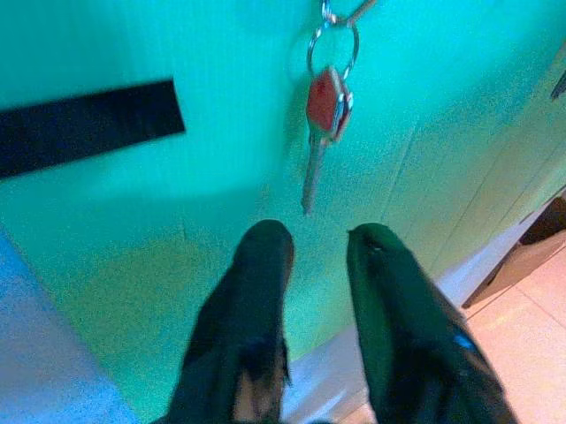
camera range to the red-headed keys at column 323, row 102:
100 mm
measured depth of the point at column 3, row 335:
105 mm
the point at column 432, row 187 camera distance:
209 mm
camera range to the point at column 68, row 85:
73 mm
